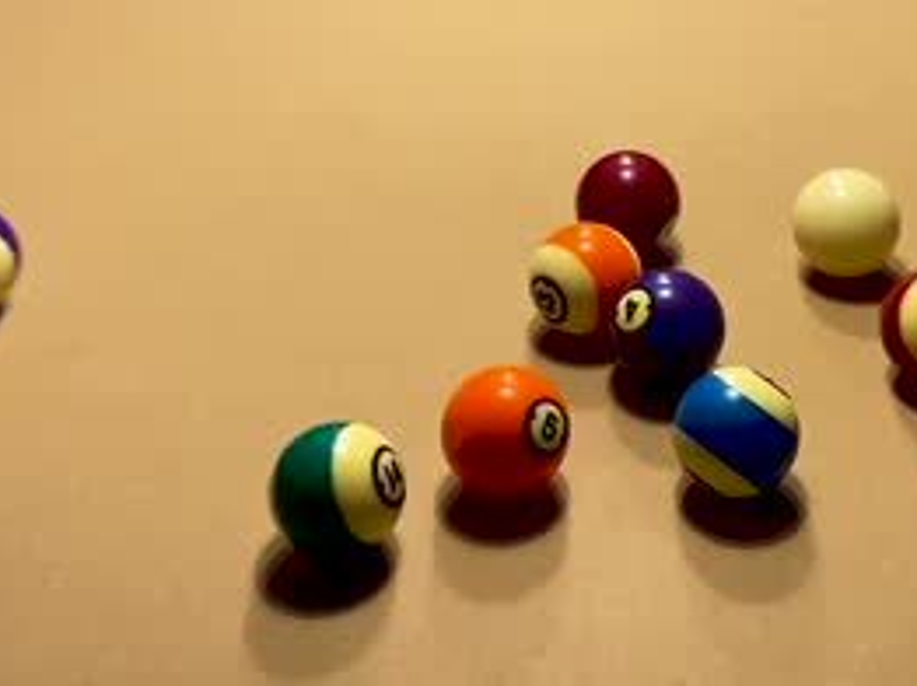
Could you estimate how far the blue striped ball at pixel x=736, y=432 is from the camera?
1161 mm

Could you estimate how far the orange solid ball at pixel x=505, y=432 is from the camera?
1164 mm

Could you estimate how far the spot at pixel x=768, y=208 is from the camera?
1410 mm

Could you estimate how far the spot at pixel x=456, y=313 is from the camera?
1309 mm

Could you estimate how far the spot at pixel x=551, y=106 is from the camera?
1510 mm

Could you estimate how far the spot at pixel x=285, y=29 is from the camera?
1614 mm

